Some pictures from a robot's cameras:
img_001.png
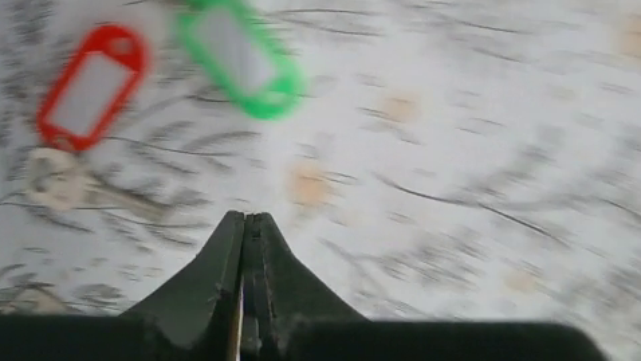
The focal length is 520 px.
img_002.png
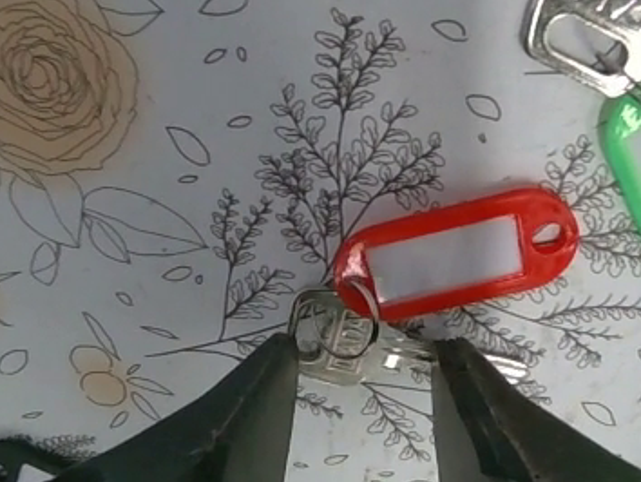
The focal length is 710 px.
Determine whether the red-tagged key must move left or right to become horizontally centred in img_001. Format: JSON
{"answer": "right"}
